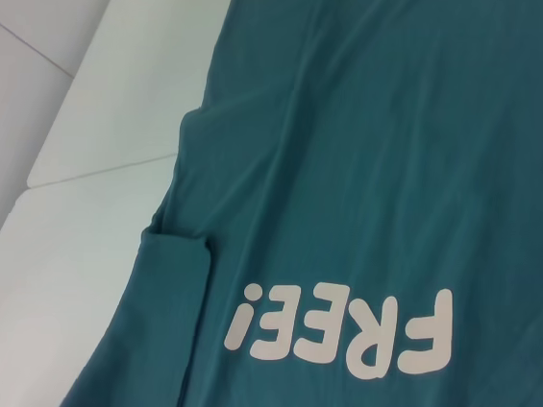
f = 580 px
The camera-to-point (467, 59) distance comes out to 16.1 inches.
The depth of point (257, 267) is 17.4 inches.
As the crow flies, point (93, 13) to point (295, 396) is 32.8 inches.
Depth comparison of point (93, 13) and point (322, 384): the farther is point (93, 13).
